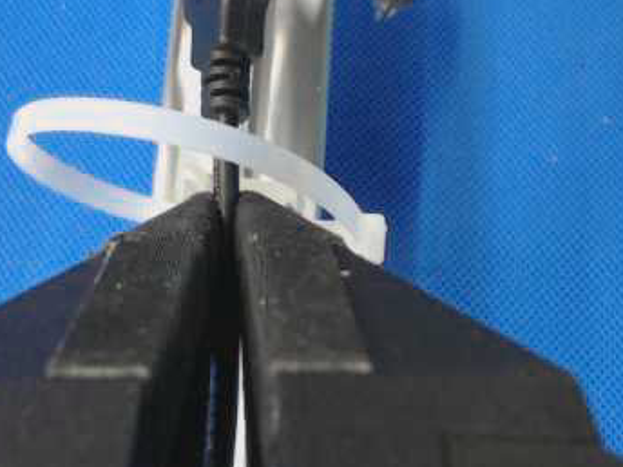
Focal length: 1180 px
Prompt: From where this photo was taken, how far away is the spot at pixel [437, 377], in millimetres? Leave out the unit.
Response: 82

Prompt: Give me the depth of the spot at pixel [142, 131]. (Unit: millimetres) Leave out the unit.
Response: 148

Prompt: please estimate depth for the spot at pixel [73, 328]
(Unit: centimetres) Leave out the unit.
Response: 9.4

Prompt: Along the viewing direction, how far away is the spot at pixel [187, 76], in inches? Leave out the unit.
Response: 8.5

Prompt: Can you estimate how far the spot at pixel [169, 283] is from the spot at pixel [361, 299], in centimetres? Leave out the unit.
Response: 1.8

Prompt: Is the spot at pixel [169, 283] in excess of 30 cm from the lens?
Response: no

